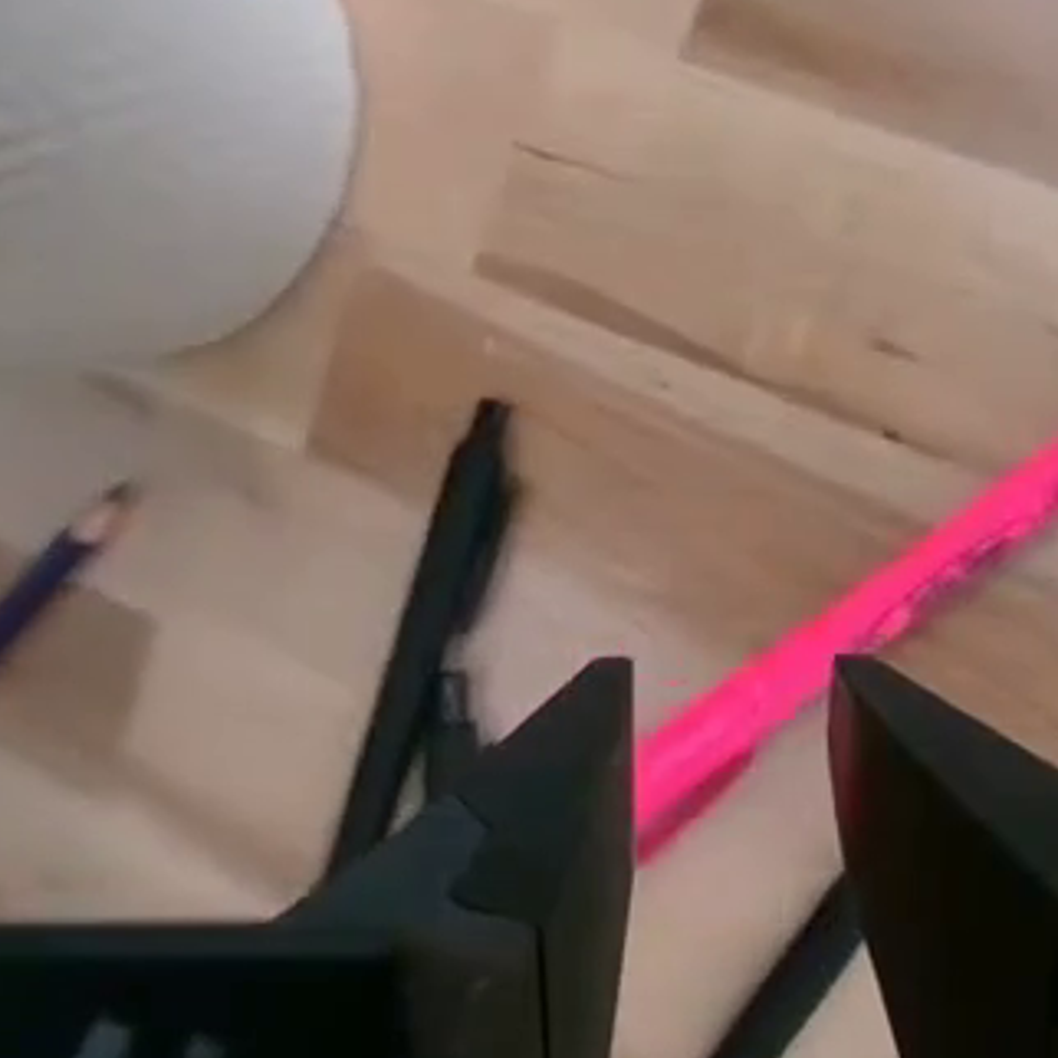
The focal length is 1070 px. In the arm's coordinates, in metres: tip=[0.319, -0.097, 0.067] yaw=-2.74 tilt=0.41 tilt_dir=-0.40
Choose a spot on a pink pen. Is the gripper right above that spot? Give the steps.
Pink pen: pixel (901, 602)
Going straight down, the gripper lands at: (834, 598)
Offset right in the image: about 0.011 m
Offset up in the image: about 0.000 m
Image right, in the arm's axes = (cos(yaw), sin(yaw)) = (cos(-2.74), sin(-2.74)) = (-0.920, -0.391)
Image up, in the arm's axes = (-sin(yaw), cos(yaw)) = (0.391, -0.920)
Move = offset right * image right + offset up * image up = 0.011 * (-0.920, -0.391) + 0.000 * (0.391, -0.920) = (-0.010, -0.004) m
Target = tip + move = (0.319, -0.097) + (-0.010, -0.004) = (0.309, -0.101) m
Distance to move = sqrt((-0.010)^2 + (-0.004)^2) = 0.011 m
Lined up (within 0.02 m)? 0.011 < 0.02, so yes
